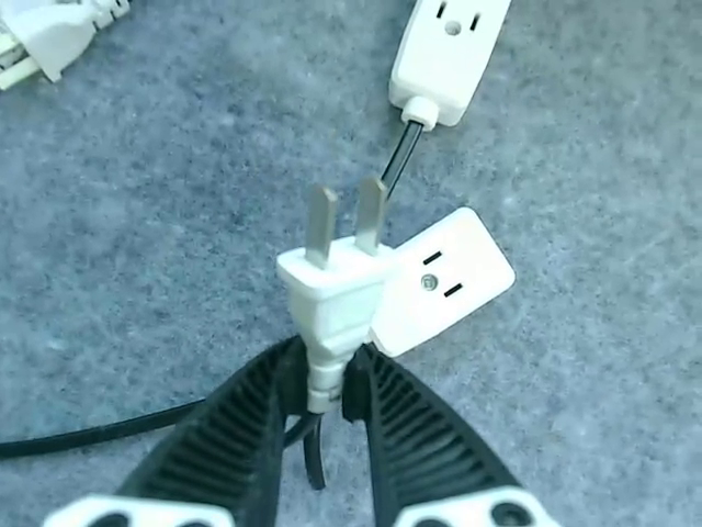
### Tell me the distance between the camera and the two-prong plug at pixel [330, 290].
a. 16.9 inches
b. 35.2 inches
c. 3.9 inches
d. 8.1 inches
c

### What is the distance between the camera and the outlet socket at pixel [444, 280]?
a. 6.0 inches
b. 9.8 inches
a

### Estimate depth: pixel [680, 166].
a. 49.4 inches
b. 25.8 inches
c. 7.1 inches
d. 13.5 inches
c

### What depth would a depth sensor at the camera report for pixel [104, 123]?
a. 1.8 inches
b. 3.5 inches
c. 1.0 inches
d. 6.7 inches
d

### Is pixel [499, 79] or is pixel [397, 496] the farther one from the camera?
a. pixel [499, 79]
b. pixel [397, 496]
a

### Along the viewing direction, how far away is pixel [445, 74]?
a. 3.0 inches
b. 6.3 inches
b

### From this vantage point, how far off is pixel [674, 124]?
a. 3.3 inches
b. 7.1 inches
b

